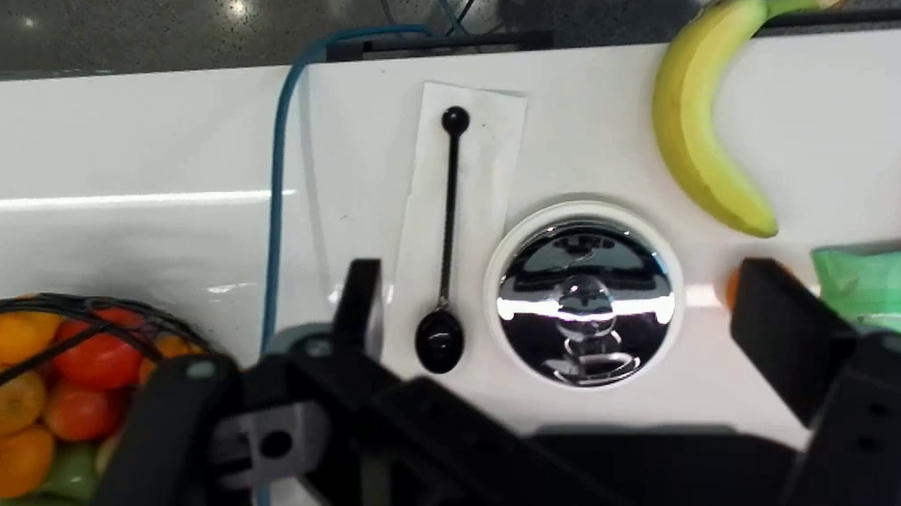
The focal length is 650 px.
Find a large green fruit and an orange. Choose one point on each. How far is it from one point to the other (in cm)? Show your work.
Large green fruit: pixel (73, 479), depth ≈ 52.6 cm
Orange: pixel (13, 461), depth ≈ 50.0 cm
Gap in the image plane ≈ 3.9 cm
Depth gap = 52.6 - 50.0 = 2.6 cm
Total distance = √(gap in the image plane² + depth gap²) = √(3.9² + 2.6²) = 4.7 cm
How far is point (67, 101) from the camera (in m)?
0.557
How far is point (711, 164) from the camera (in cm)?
44.4
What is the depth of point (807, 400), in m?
0.130
